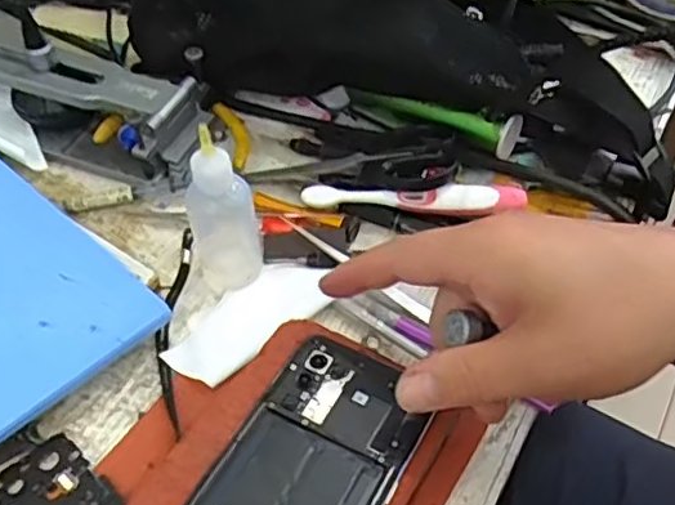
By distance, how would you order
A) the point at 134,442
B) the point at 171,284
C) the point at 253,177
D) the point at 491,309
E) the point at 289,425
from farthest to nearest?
the point at 253,177 → the point at 171,284 → the point at 134,442 → the point at 289,425 → the point at 491,309

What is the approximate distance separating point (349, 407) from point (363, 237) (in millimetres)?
148

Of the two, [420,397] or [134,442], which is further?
[134,442]

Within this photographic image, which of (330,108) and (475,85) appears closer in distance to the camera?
(475,85)

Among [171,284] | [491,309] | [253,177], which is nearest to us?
[491,309]

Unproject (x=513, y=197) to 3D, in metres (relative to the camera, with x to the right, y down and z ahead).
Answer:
(0.107, -0.033, 0.437)

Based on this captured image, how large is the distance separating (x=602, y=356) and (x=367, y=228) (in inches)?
8.38

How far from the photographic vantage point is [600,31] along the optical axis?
0.61 meters

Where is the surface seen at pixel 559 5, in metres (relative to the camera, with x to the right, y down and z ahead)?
(0.191, -0.212, 0.616)

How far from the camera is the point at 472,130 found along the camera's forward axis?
481mm

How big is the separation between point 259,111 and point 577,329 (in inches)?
13.11

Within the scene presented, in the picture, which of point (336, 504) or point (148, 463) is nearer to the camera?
point (336, 504)

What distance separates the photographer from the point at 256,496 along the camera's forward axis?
0.29 meters

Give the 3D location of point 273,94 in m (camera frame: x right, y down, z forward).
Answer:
(-0.045, -0.112, 0.522)

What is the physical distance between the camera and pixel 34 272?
0.41 meters

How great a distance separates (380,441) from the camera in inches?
12.25

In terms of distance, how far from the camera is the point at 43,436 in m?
0.36

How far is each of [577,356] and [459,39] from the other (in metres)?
0.26

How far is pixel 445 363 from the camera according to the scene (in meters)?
0.29

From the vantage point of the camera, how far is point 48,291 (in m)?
0.39

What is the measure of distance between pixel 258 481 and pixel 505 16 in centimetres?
31.7

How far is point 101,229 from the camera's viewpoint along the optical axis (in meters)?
0.46

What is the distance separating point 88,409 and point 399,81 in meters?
0.28
